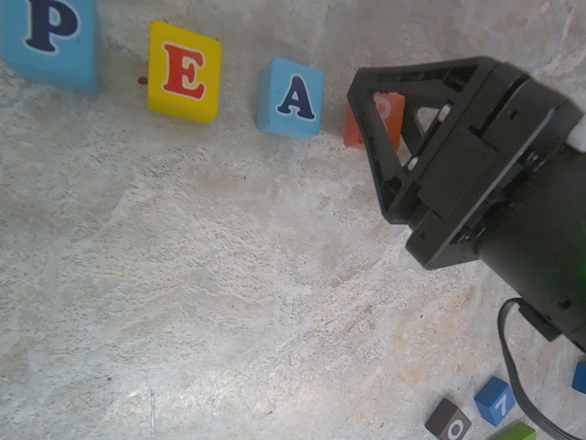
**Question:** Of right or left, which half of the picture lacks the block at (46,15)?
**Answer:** right

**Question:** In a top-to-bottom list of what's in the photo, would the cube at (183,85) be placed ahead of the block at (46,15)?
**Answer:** no

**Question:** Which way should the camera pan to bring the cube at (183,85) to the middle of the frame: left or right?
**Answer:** left

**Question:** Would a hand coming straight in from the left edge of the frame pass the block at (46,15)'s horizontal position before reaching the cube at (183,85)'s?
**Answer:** yes

